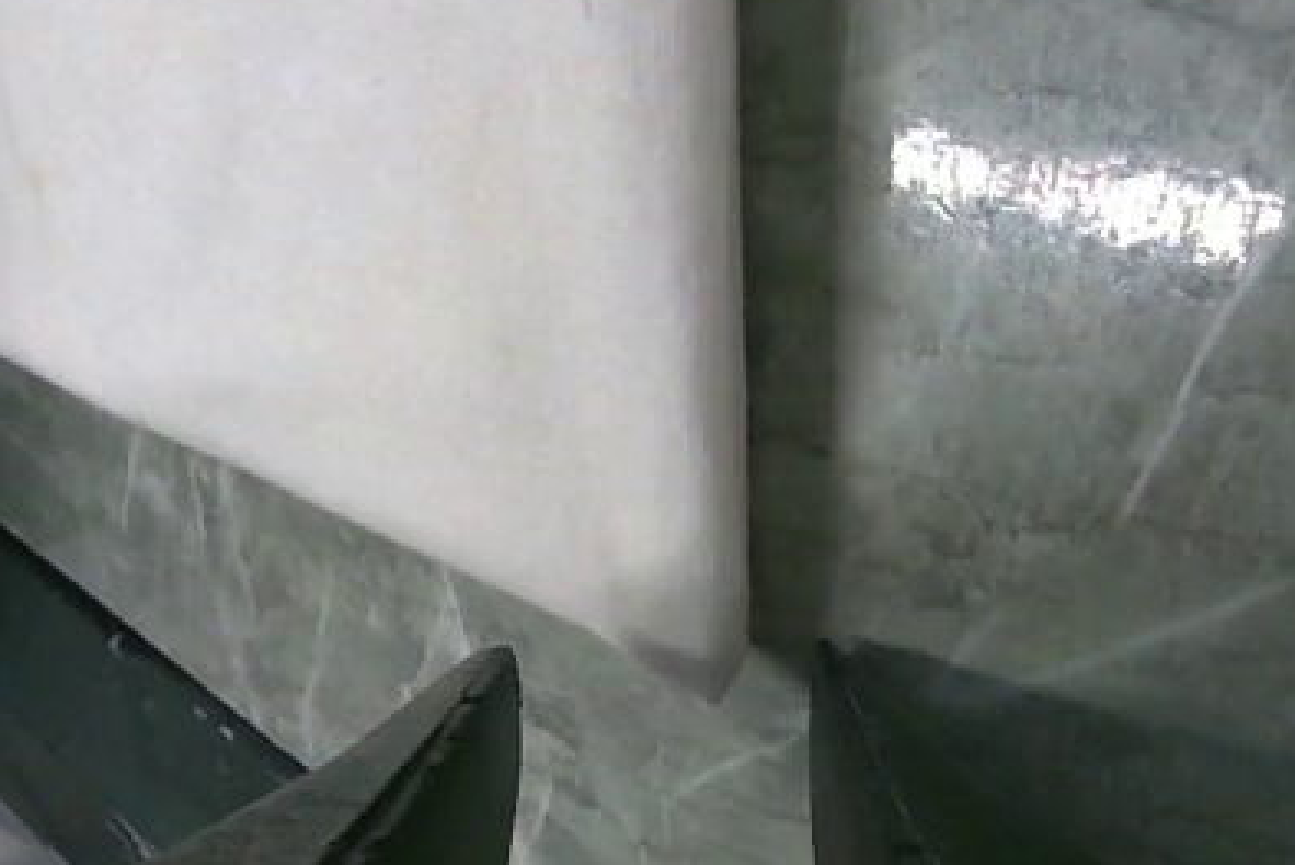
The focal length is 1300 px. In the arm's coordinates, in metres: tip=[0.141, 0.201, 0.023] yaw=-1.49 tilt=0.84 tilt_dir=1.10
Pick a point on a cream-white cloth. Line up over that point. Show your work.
Cream-white cloth: at (267, 87)
Spot straight below the gripper: (682, 670)
Error right in the image ≈ -0.071 m
Error up in the image ≈ 0.060 m
Image right, in the arm's axes = (cos(yaw), sin(yaw)) = (cos(-1.49), sin(-1.49)) = (0.081, -0.997)
Image up, in the arm's axes = (-sin(yaw), cos(yaw)) = (0.997, 0.081)
Move = error right · image right + error up · image up = -0.071 · (0.081, -0.997) + 0.060 · (0.997, 0.081) = (0.054, 0.076) m
New position = tip + move = (0.141, 0.201) + (0.054, 0.076) = (0.195, 0.277) m
Length of the move = √(0.054² + 0.076²) = 0.093 m
Already lined up (within 0.02 m)? 0.093 ≥ 0.02, so no
